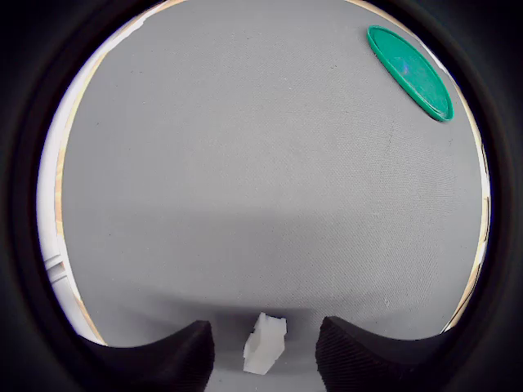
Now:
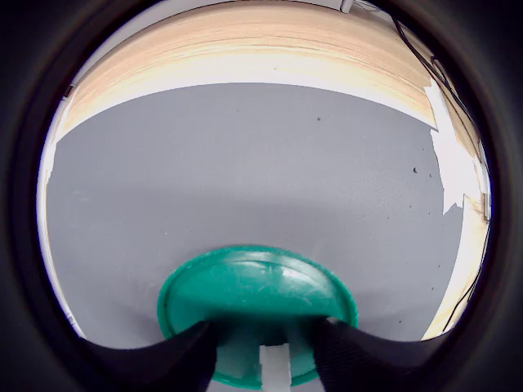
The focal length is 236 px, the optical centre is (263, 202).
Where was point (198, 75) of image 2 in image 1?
out of view
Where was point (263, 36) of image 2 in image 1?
out of view
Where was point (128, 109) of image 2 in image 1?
out of view
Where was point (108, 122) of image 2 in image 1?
out of view
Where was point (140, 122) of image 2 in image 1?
out of view
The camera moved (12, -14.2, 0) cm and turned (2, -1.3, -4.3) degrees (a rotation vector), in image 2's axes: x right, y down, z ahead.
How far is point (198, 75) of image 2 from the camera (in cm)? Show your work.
Same point in image 1: out of view, so can't triangulate
Depth by eye ≈ 8.2 cm
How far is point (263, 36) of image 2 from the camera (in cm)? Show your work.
Same point in image 1: out of view, so can't triangulate
Depth by eye ≈ 8.0 cm
